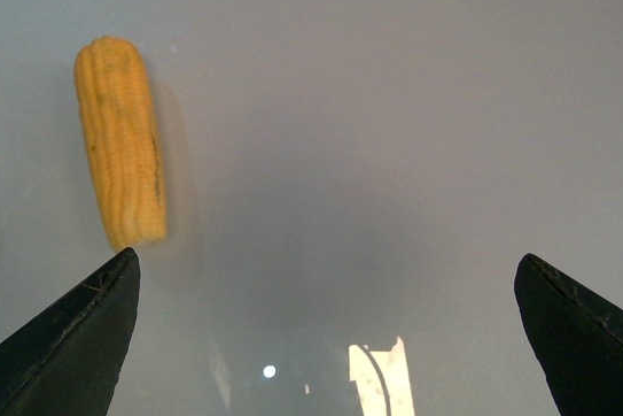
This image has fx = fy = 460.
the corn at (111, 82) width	0.04m
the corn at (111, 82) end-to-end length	0.14m
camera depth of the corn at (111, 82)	0.29m
